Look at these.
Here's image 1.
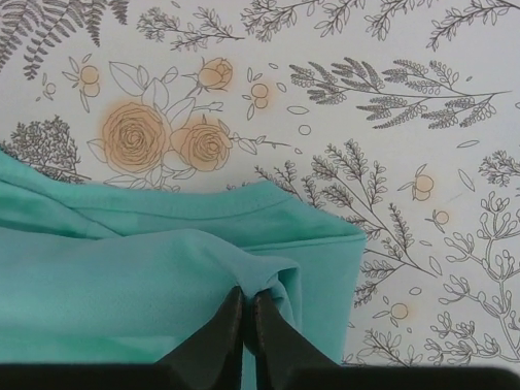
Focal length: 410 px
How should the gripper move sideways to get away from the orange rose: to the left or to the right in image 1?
right
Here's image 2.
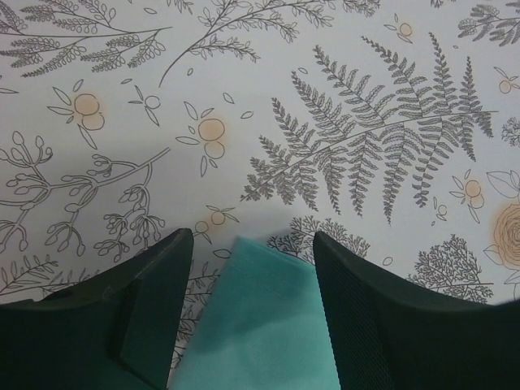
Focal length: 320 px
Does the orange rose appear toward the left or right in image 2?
right
